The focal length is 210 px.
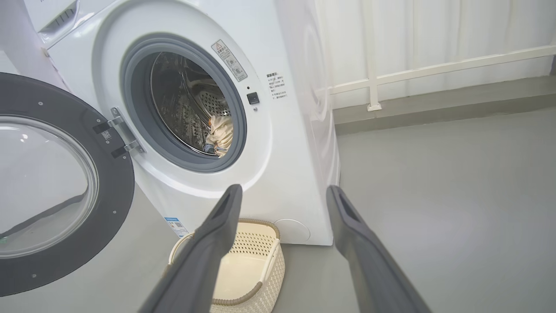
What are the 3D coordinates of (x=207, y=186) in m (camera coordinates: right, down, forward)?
(-0.205, 0.037, 0.635)

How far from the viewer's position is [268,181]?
0.533 metres

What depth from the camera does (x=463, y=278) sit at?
0.462m

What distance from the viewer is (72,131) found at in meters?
0.486

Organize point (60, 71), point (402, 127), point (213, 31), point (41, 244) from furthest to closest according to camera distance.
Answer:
point (402, 127) > point (60, 71) > point (41, 244) > point (213, 31)

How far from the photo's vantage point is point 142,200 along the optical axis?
1265 mm

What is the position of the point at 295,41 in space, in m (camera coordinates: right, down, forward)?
(0.034, -0.243, 0.386)

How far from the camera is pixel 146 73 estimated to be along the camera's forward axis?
53.7 centimetres

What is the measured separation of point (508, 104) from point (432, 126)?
31.9 cm

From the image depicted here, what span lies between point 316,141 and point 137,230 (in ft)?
3.257

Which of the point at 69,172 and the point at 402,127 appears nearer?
the point at 69,172

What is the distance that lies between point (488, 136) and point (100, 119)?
4.487 feet

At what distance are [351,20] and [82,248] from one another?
4.573 feet

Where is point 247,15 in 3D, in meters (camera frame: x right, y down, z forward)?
(-0.047, -0.257, 0.340)

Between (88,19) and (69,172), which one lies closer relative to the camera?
(88,19)

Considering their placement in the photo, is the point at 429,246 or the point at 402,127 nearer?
the point at 429,246

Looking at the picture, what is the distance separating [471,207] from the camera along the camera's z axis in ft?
1.988

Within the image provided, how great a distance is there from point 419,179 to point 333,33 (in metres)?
0.860

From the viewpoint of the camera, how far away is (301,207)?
55.5cm

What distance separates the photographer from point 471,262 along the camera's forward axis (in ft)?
1.591

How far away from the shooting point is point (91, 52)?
0.461 metres

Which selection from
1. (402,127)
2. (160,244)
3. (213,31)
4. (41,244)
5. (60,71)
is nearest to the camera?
(213,31)

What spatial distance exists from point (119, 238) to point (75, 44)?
86.0 cm
